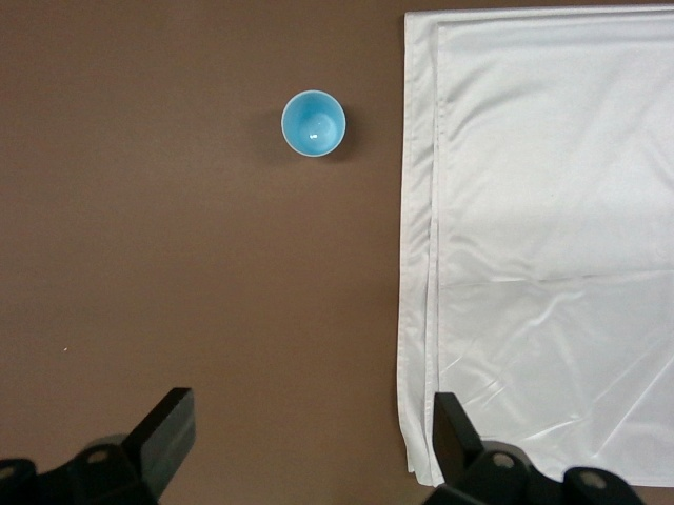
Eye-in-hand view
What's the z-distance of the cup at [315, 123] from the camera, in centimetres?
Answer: About 55.8 centimetres.
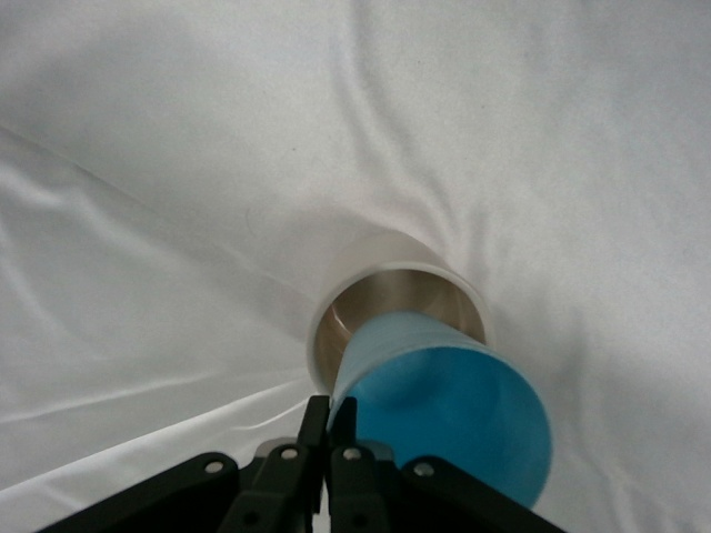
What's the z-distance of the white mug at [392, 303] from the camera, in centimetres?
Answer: About 29.3 centimetres.
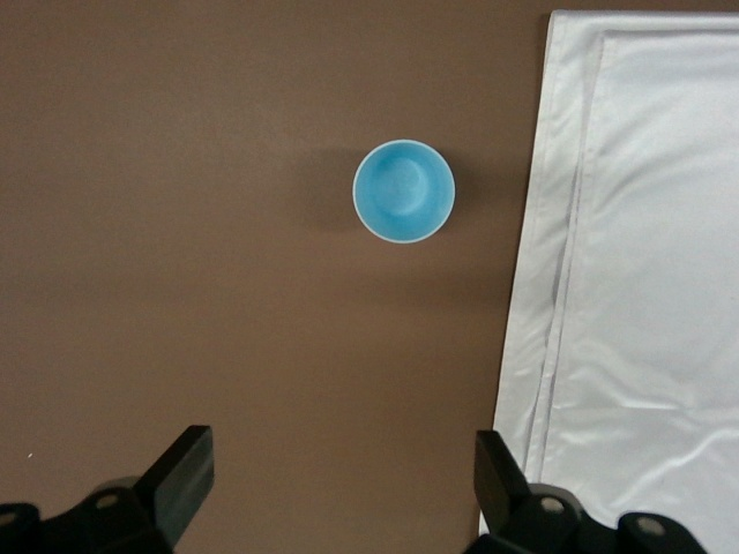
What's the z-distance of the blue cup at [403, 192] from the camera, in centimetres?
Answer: About 41.2 centimetres.
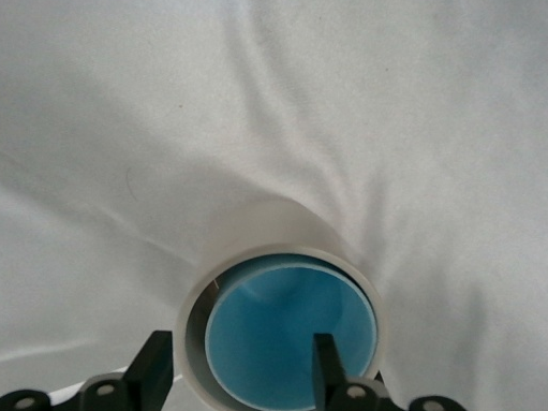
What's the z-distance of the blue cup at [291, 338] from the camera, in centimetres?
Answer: About 22.7 centimetres.
